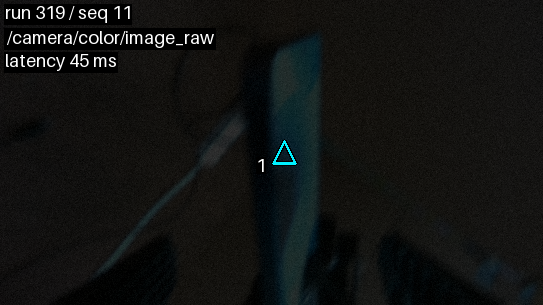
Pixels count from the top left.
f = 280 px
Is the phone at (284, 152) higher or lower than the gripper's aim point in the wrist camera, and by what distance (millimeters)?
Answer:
35 mm up
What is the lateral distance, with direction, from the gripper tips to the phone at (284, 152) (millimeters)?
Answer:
5 mm right
